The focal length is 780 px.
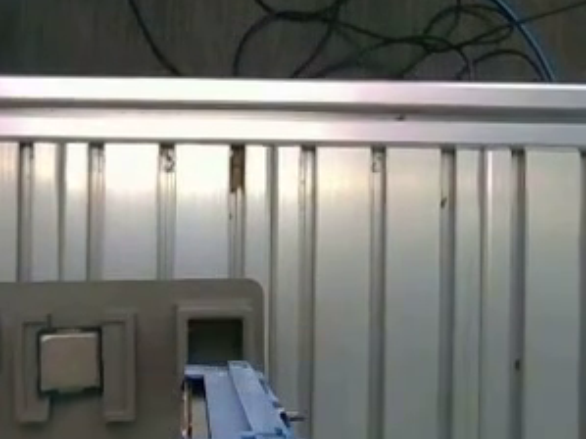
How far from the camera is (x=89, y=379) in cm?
41.0

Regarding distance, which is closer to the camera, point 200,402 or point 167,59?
point 200,402

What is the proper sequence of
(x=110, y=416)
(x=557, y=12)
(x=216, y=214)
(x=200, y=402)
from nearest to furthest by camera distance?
(x=200, y=402)
(x=110, y=416)
(x=216, y=214)
(x=557, y=12)

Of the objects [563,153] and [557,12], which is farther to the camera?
[557,12]

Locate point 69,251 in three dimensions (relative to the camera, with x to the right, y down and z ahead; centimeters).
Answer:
(-12.6, 1.8, 42.9)

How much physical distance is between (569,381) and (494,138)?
145 millimetres

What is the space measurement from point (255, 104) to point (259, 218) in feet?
0.213

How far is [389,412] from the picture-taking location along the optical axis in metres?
0.447

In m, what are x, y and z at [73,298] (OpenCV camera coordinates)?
(-0.121, 0.044, 0.418)

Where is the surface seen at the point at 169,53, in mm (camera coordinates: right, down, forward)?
(-206, -274, 1284)

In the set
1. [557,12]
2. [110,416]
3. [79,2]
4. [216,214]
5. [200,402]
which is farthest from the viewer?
[557,12]

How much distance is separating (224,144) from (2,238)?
0.137 metres

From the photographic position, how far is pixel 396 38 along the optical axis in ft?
4.371

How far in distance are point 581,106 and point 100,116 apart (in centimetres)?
27.3

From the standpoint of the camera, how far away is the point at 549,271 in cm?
46.3

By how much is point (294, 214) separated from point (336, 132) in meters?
0.052

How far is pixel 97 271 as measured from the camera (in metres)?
0.431

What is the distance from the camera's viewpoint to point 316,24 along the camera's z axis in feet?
4.321

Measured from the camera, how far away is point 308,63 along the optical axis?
1.313 metres

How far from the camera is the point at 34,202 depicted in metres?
0.428

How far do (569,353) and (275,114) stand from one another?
0.216m

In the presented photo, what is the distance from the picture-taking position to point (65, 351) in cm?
40.8
